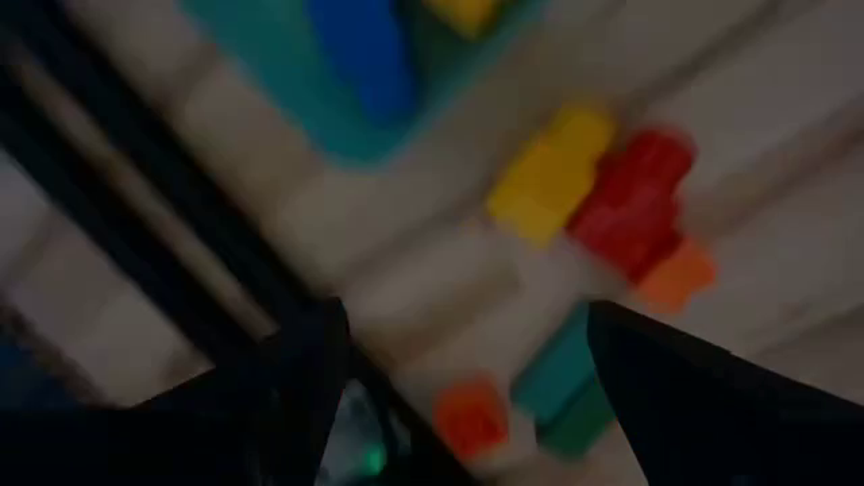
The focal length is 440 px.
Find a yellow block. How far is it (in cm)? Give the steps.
Position in the image: (544, 186)
Edges: (512, 228), (601, 110)
Size in pixels = √((601 - 512)² + (228 - 110)²) = 148 px
Real size ≈ 6.2 cm
Depth = focal length · real size / size in pixels = 440 · 6.2 / 148 = 18.4 cm
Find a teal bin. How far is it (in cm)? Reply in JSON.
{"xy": [259, 27], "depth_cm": 20.5}
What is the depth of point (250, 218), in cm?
24.2
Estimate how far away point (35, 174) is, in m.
0.234
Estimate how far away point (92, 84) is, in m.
0.214
